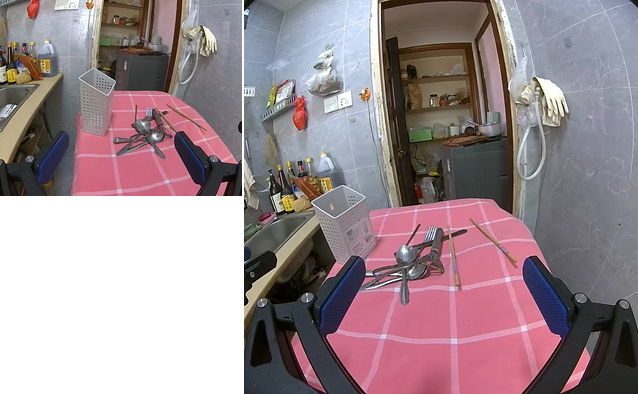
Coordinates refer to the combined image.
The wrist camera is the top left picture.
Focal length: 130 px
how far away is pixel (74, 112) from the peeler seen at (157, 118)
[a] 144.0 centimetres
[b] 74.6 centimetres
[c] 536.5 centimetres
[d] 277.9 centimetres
b
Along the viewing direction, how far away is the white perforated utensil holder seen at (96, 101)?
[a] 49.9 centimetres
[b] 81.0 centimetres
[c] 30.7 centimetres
c
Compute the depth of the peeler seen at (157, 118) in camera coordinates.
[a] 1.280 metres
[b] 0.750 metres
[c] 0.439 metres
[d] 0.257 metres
c
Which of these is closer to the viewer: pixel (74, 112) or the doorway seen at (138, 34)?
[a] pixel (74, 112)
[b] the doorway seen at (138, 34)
a
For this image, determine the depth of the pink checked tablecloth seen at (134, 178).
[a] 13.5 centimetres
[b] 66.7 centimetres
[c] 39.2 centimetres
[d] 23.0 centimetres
d
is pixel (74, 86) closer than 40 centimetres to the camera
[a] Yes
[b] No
b
